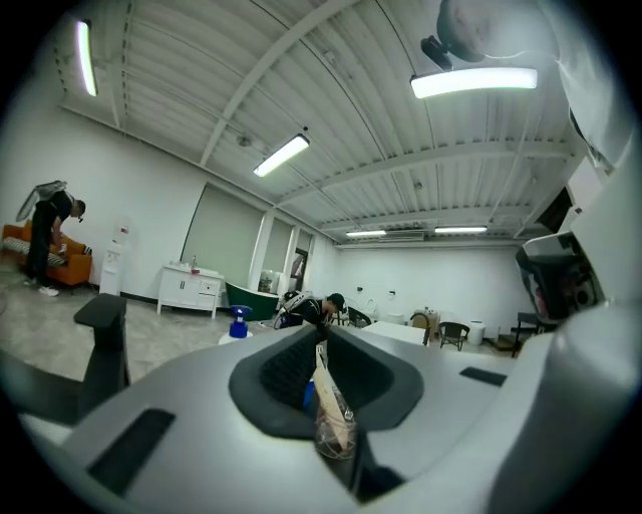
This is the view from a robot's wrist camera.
Point (302, 194) is at a depth of 296 cm.
The distance between the lens and point (350, 271) is 518 cm.
Point (227, 157) sits 220 cm from the camera.
Point (390, 127) sits 141 cm from the camera.
